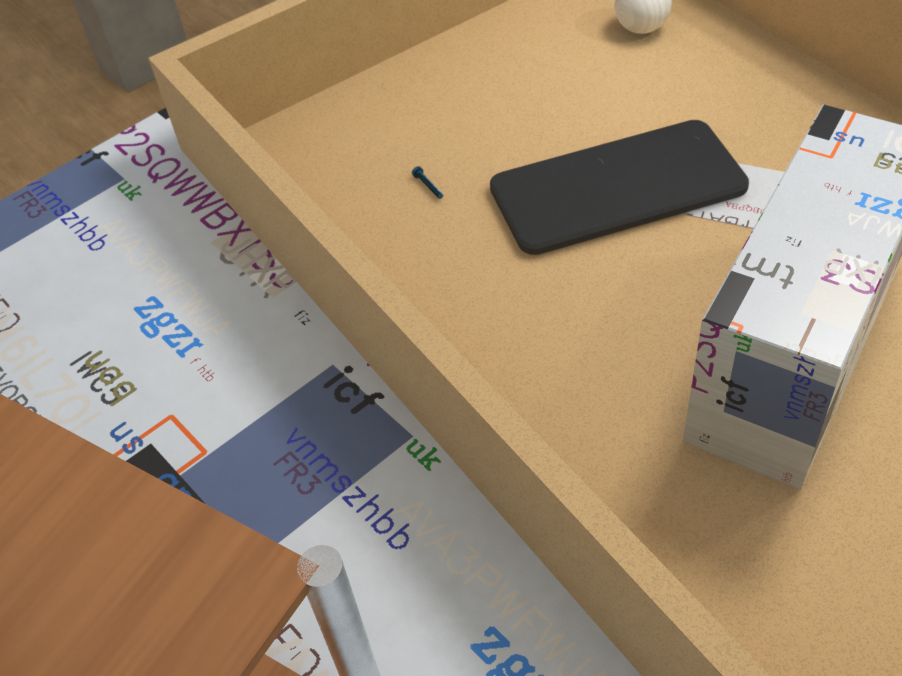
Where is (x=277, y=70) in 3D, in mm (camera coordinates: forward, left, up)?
(720, 117, 181)

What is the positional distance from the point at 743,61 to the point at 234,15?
1.575 m

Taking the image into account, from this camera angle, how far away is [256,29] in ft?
2.266

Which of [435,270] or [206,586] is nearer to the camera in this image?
[206,586]

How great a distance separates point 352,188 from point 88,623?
0.393 m

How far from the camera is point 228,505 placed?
0.545 metres

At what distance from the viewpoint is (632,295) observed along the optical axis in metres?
0.610

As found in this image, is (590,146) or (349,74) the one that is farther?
(349,74)

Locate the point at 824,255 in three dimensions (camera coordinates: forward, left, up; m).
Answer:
(0.487, -0.171, 0.038)

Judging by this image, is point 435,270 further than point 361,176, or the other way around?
point 361,176

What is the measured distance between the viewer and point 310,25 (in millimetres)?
714

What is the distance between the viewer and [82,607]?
13.78 inches

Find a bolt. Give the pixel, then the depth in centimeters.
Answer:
(420, 175), 68.2 centimeters

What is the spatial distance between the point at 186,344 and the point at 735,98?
1.291 feet

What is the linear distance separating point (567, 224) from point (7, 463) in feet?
1.175

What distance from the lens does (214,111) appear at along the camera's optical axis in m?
0.632

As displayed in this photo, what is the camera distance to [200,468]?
1.840 ft

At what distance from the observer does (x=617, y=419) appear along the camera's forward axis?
55.6 centimetres
